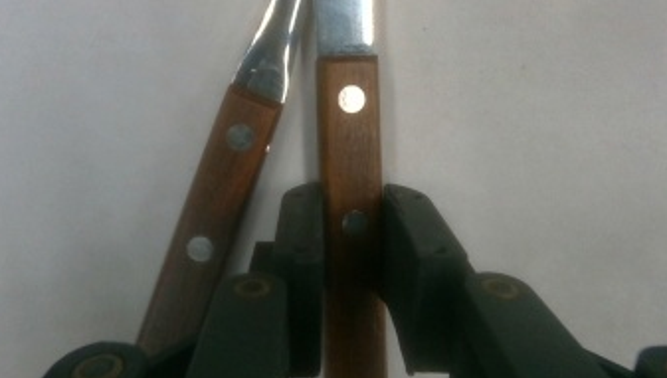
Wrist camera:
| Euclidean distance the fork at pixel (222, 185) to the spot at (129, 151) | 2.5 centimeters |
| depth at the wooden knife handle at pixel (351, 165) | 8.4 centimeters |
| depth at the fork at pixel (222, 185) | 10.1 centimeters |
| lens-to-spot at (137, 2) distance | 9.9 centimeters |
